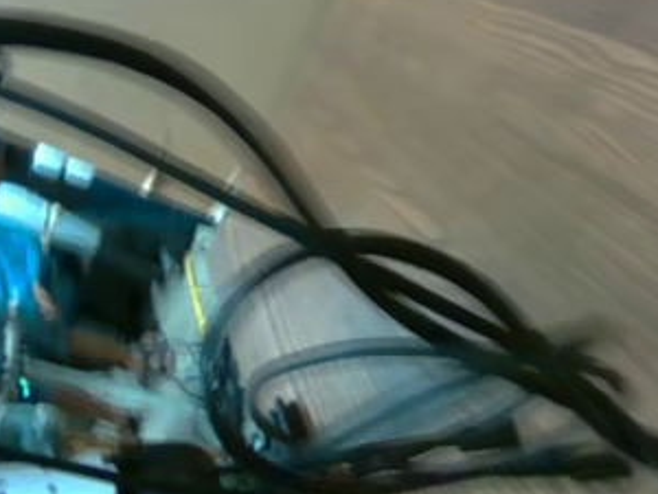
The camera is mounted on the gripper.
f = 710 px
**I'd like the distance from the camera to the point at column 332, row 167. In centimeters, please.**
approximately 72.5 cm

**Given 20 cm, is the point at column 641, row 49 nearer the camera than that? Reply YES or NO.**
NO

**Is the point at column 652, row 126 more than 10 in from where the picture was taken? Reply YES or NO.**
YES

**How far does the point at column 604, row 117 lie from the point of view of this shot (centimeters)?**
approximately 43.4 cm

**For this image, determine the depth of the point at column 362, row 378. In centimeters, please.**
approximately 54.9 cm

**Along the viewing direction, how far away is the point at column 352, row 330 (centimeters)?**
approximately 58.9 cm

